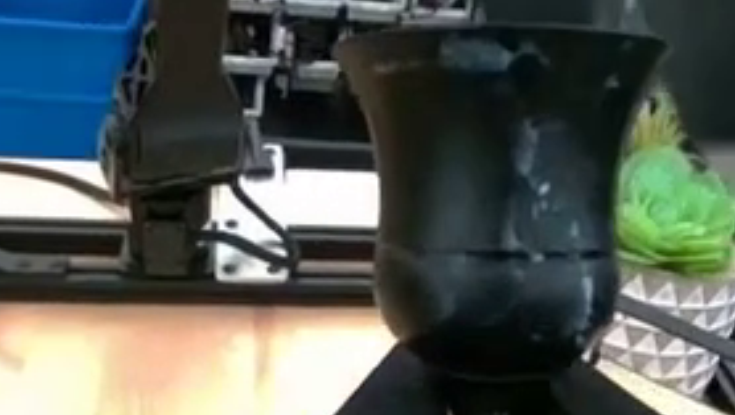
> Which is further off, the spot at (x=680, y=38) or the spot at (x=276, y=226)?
The spot at (x=276, y=226).
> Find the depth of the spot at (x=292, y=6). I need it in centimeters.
231.3 centimetres.
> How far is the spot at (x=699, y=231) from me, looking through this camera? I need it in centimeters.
48.5 centimetres.
